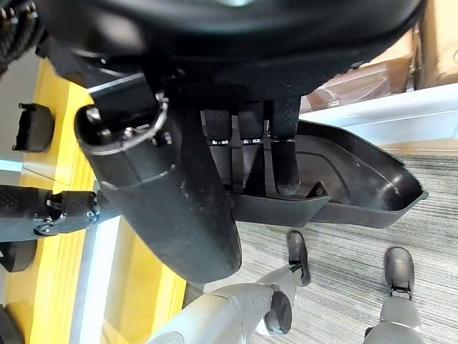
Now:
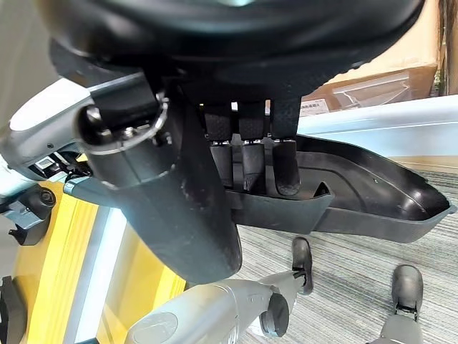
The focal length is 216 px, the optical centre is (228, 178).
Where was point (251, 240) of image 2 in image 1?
[246, 238]
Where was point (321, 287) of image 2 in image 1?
[318, 277]
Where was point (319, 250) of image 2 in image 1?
[313, 241]
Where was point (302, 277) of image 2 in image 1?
[299, 270]
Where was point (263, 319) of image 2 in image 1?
[268, 319]
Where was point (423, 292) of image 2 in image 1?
[414, 271]
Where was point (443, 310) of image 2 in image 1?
[434, 286]
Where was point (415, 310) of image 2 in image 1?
[409, 290]
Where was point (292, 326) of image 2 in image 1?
[294, 318]
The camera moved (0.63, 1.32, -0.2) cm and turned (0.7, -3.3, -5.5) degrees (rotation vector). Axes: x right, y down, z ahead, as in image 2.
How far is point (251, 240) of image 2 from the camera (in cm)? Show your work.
In image 1: (246, 238)
Lens distortion: small
Without the rotation = (246, 238) rotated by (-0.7, 3.3, 5.5) degrees = (253, 243)
Disparity in y = 243 - 240 = 3 px, too small to triangulate
Depth ≈ 86.0 cm
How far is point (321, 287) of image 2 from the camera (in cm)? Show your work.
In image 1: (318, 277)
Lens distortion: small
Without the rotation = (318, 277) rotated by (-0.7, 3.3, 5.5) degrees = (323, 292)
Disparity in y = 292 - 287 = 5 px, too small to triangulate
Depth ≈ 66.2 cm
